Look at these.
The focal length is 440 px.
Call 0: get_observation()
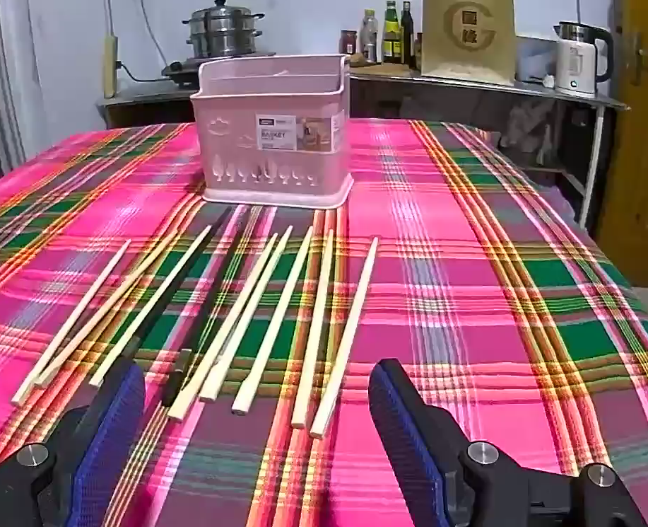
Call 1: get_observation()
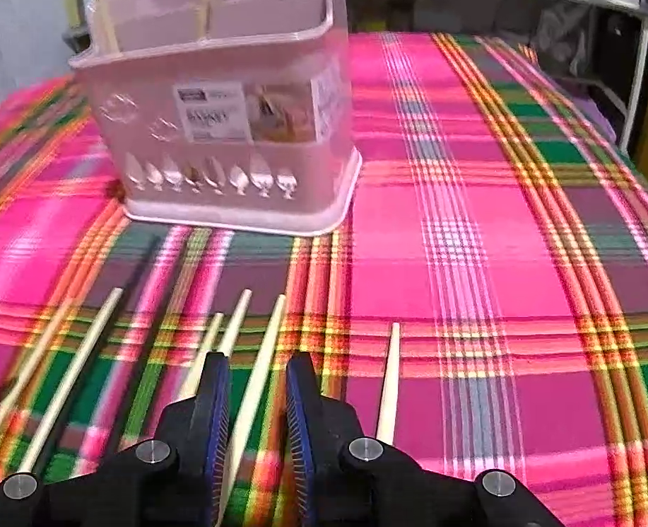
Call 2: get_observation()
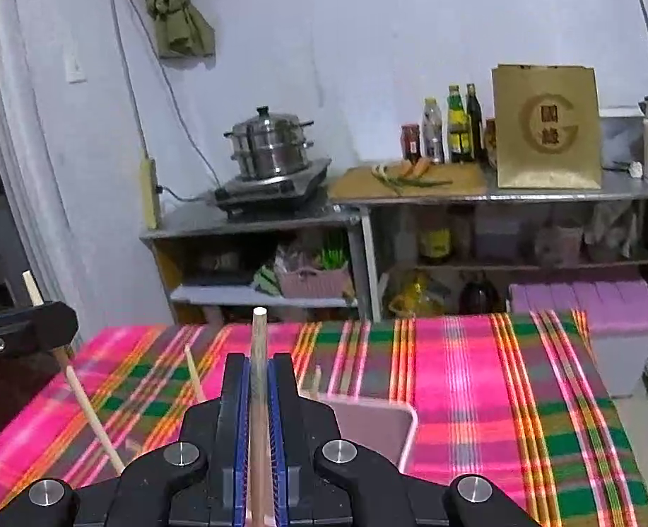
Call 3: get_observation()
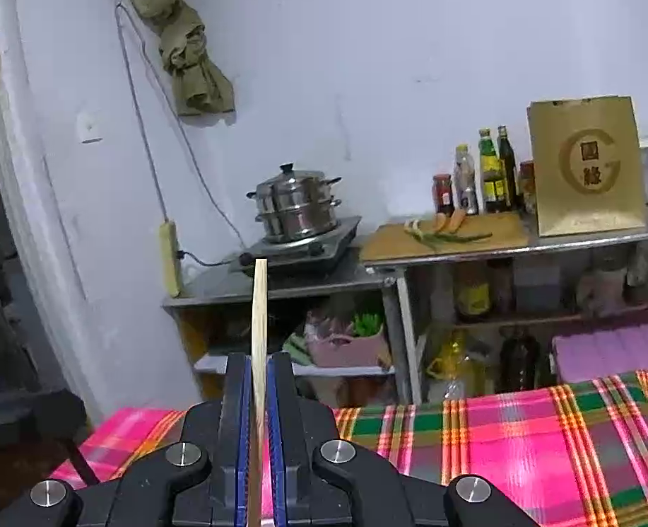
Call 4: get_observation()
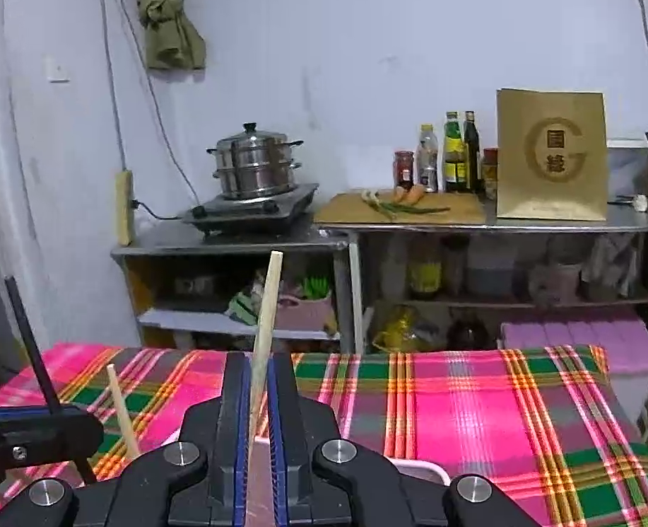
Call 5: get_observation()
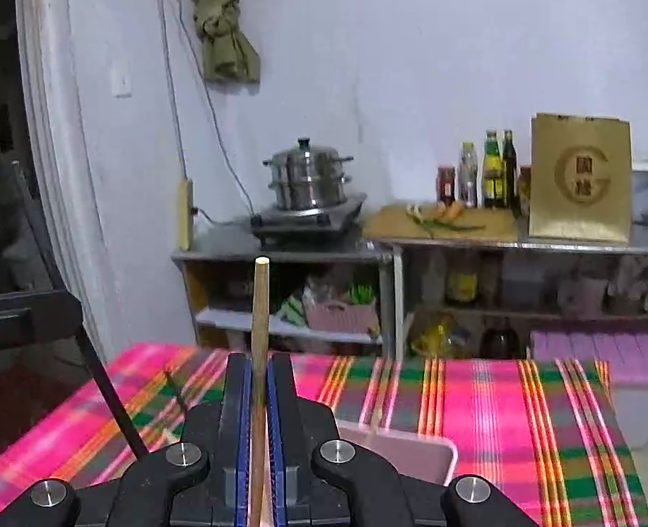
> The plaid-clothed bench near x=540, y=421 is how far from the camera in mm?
It's roughly 466 millimeters from the lens.
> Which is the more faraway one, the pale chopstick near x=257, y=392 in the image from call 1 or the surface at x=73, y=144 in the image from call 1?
It would be the surface at x=73, y=144 in the image from call 1.
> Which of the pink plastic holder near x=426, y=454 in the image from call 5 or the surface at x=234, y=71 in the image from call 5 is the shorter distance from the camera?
Going with the pink plastic holder near x=426, y=454 in the image from call 5.
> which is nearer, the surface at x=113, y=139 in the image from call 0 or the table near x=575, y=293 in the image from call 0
The table near x=575, y=293 in the image from call 0 is nearer.
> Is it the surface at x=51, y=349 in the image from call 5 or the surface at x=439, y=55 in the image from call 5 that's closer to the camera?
The surface at x=439, y=55 in the image from call 5, I think.
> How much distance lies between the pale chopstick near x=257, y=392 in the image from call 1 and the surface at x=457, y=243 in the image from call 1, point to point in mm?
128 millimeters
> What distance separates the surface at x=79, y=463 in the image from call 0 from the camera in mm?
Roughly 67 millimeters.
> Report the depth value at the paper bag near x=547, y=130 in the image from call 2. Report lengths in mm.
Depth: 946 millimeters.
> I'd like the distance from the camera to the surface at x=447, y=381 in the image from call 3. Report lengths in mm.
I'd estimate 1281 millimeters.
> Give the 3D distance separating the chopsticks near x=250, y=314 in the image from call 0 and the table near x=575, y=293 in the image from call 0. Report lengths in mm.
The distance is about 234 millimeters.
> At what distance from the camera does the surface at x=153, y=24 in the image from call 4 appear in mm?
I'd estimate 1330 millimeters.
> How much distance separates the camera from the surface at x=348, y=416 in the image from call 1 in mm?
95 millimeters, roughly.
